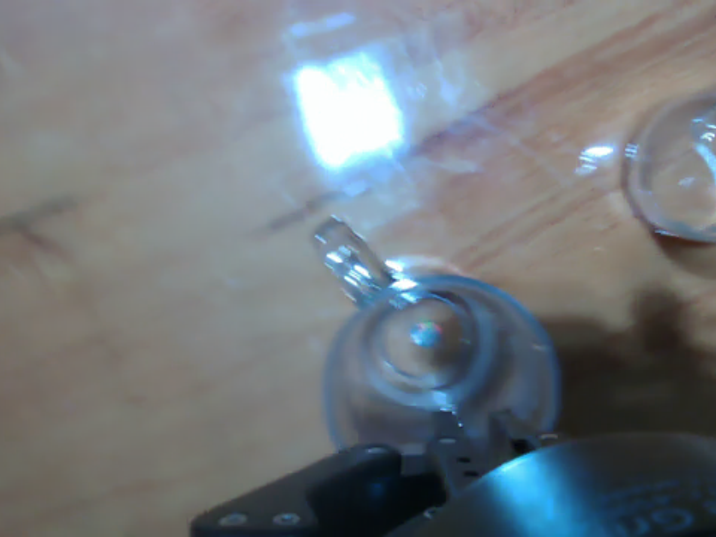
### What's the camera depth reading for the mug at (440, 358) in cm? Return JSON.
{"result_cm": 38.6}

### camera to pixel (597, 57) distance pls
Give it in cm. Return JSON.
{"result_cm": 37.0}

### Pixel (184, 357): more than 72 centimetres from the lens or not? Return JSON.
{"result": false}

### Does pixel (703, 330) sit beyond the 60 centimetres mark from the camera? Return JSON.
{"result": false}

